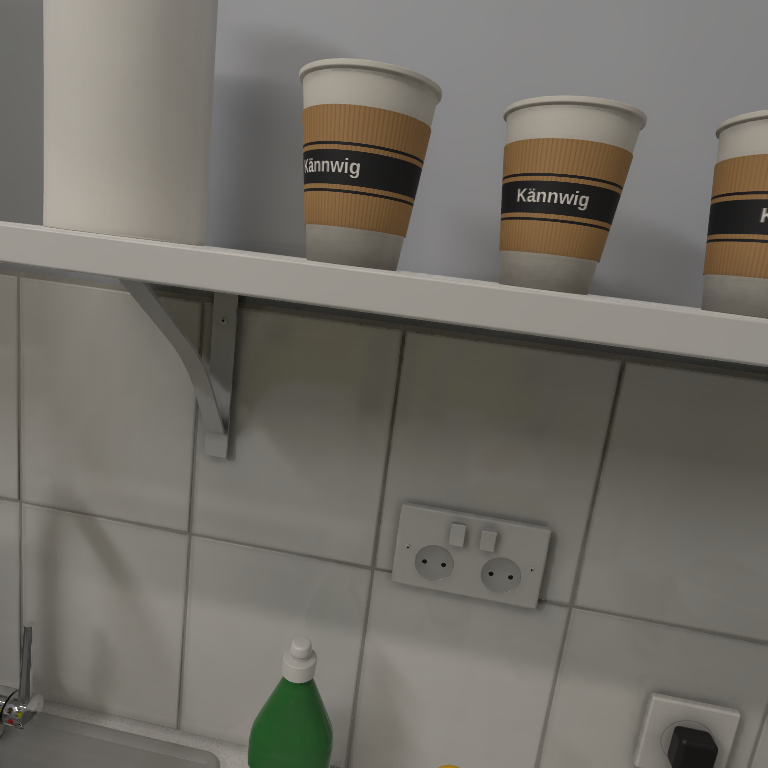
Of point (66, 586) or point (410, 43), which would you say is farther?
point (66, 586)

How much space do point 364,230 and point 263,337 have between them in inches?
9.73

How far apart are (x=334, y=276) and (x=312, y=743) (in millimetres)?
435

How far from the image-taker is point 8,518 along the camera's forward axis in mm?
647

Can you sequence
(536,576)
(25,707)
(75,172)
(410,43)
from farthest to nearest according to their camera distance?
(25,707) > (536,576) > (410,43) > (75,172)

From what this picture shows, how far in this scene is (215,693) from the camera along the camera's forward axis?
65.1cm

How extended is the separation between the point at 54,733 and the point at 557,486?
2.046 ft

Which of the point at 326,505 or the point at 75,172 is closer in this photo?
the point at 75,172

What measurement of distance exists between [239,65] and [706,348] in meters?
0.471

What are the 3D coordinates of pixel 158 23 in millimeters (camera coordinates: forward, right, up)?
(362, -144, 230)

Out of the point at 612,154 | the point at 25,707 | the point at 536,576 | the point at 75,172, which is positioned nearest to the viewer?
the point at 612,154

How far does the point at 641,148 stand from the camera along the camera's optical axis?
48.9cm

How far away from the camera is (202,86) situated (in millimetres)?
398

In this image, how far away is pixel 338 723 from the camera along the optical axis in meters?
0.635

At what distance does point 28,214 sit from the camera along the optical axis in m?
0.581

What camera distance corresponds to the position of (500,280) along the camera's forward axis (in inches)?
15.47

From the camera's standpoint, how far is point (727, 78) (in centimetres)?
47.0

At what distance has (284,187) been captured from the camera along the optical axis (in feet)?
1.767

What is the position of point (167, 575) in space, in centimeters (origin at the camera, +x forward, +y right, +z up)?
(63.1, -24.0, -21.2)

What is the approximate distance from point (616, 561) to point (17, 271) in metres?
0.674

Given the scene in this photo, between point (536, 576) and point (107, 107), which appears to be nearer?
point (107, 107)

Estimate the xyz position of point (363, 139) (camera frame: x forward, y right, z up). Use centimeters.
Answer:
(32.9, -1.2, 14.1)

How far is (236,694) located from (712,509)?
1.781 feet
